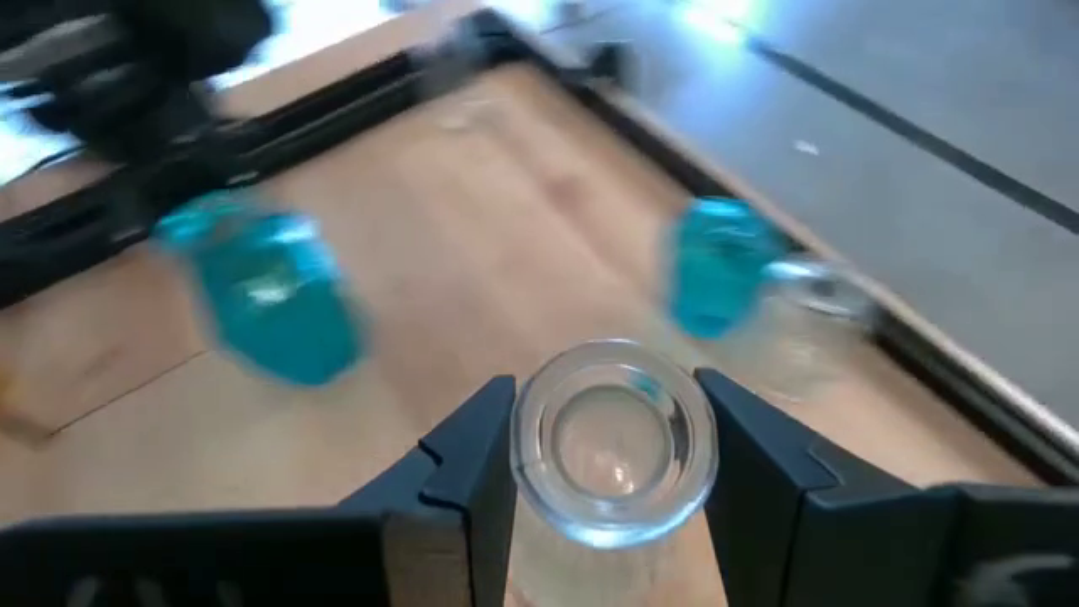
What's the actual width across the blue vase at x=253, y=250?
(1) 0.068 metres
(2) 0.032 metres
1
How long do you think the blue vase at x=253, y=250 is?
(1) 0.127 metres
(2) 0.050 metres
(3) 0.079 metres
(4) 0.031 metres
1
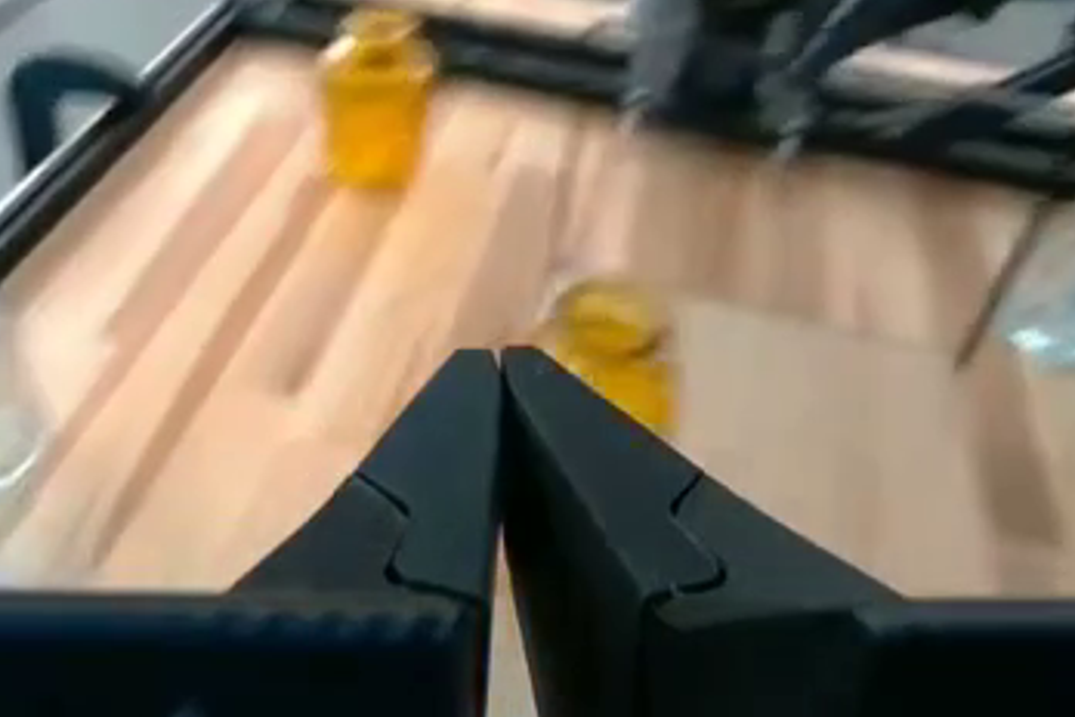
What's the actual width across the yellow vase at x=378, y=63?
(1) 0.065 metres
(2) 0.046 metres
1
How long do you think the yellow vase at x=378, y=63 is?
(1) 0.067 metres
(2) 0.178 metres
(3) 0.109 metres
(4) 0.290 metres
3
